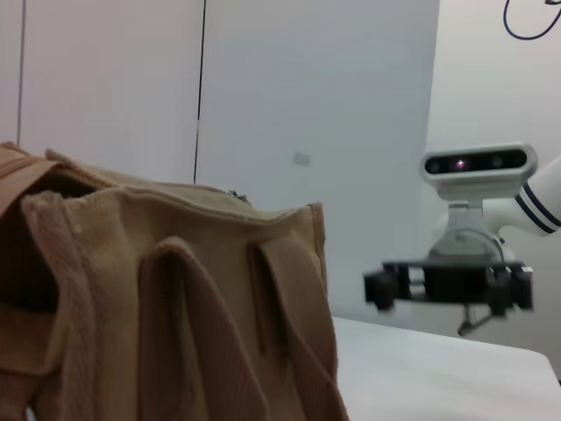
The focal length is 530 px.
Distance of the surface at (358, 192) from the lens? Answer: About 87.6 cm.
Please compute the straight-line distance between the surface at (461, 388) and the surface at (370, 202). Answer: They're about 34.6 cm apart.
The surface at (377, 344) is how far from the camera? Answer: Roughly 74.2 cm from the viewpoint.
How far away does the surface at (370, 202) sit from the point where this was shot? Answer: Close to 87.0 cm.
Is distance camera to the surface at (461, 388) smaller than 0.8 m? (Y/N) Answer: Y
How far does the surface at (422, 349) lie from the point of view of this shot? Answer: The depth is 73.0 cm.
